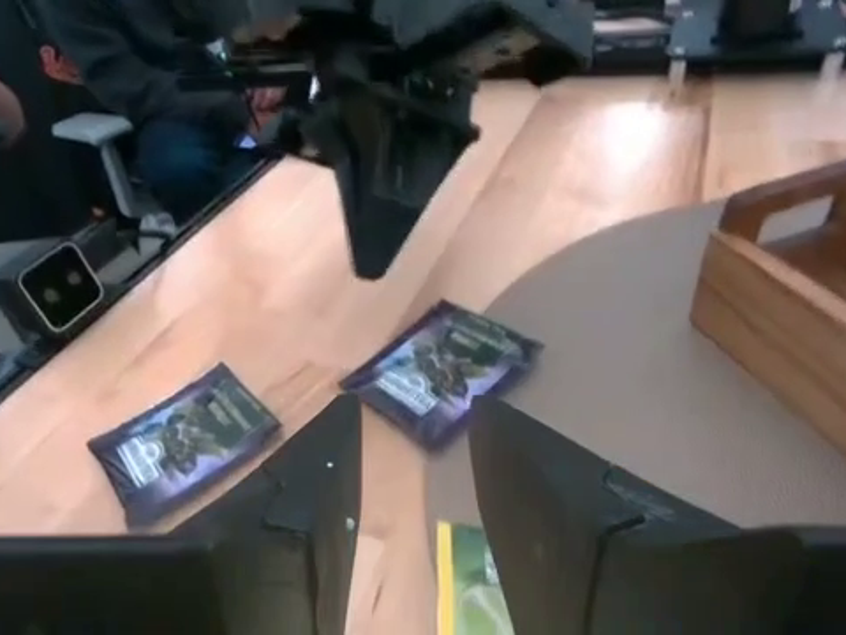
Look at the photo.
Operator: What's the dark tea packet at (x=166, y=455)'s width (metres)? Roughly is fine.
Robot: about 0.07 m
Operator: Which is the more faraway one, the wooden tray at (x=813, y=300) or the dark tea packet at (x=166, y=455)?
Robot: the dark tea packet
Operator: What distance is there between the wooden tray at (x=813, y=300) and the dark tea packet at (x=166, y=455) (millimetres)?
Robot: about 260 mm
